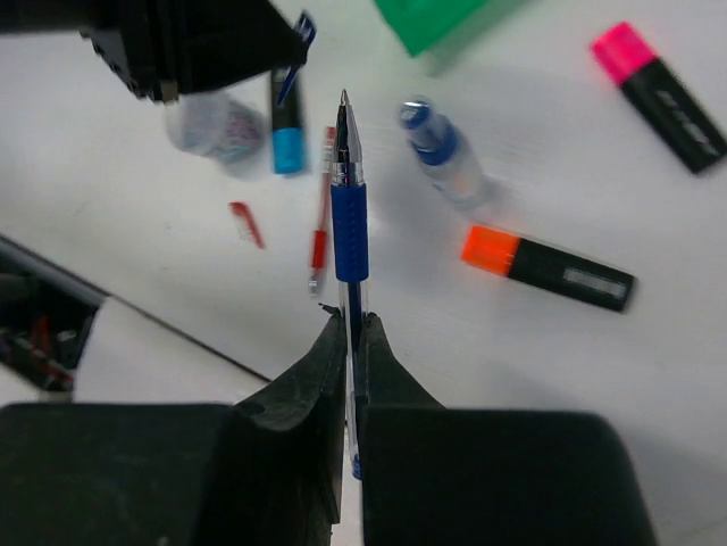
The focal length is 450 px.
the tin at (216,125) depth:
34.0 centimetres.
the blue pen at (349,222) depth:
13.1 centimetres.
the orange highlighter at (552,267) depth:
27.6 centimetres.
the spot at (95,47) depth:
18.0 centimetres.
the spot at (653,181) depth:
27.3 centimetres.
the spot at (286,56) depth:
23.4 centimetres.
